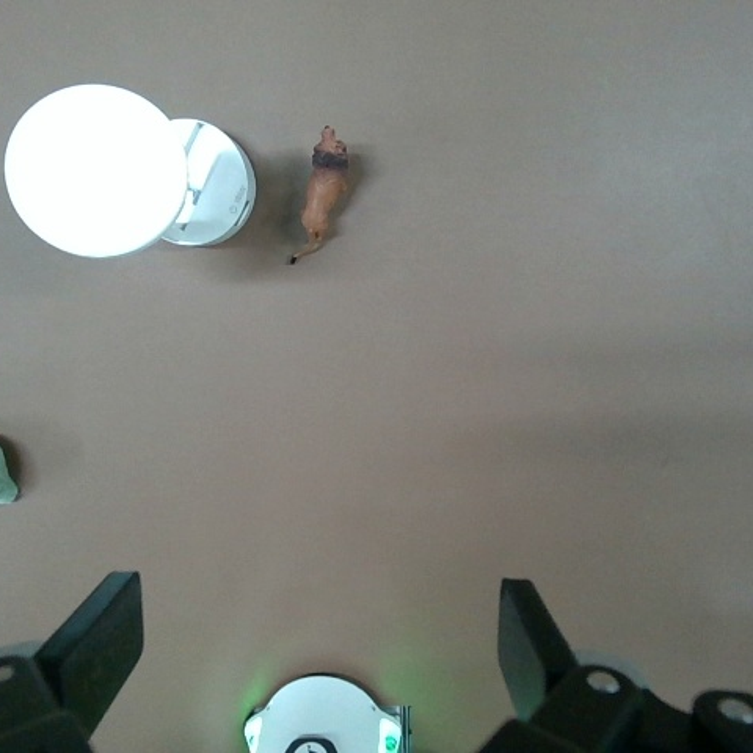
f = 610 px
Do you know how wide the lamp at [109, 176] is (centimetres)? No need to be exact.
~11cm
